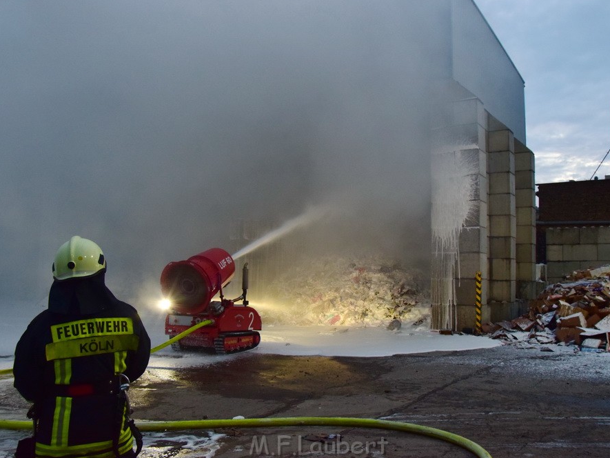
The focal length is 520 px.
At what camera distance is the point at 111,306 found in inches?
88.2

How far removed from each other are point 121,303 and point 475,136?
9886 millimetres

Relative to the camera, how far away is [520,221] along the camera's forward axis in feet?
40.5

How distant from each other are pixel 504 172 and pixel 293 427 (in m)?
8.93

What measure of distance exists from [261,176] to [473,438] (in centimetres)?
1105

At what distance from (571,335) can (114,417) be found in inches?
358

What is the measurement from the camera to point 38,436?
204cm

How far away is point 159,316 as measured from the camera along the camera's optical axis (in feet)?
41.3

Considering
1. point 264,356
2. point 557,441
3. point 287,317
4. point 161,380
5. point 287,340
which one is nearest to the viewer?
point 557,441

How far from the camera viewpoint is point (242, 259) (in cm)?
1517

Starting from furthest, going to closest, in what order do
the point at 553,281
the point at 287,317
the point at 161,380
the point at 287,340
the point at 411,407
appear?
the point at 553,281 > the point at 287,317 > the point at 287,340 > the point at 161,380 > the point at 411,407

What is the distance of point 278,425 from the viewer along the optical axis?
4289 millimetres

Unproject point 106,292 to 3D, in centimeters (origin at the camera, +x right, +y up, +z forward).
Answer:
(-85, -27, 225)

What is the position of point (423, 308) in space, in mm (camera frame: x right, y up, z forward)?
(2738, -1838, 11882)

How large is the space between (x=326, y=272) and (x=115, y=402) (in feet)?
38.3

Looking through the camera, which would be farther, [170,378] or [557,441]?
[170,378]

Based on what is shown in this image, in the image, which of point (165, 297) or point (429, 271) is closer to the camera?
point (165, 297)

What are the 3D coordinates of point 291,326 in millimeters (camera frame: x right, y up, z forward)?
(-313, -2223, 11805)

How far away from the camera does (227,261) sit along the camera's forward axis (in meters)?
8.73

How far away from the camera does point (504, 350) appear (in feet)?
29.1

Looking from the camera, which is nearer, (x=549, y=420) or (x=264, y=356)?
(x=549, y=420)

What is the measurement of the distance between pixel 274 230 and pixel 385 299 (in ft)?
15.1

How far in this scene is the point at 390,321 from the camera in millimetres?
11505
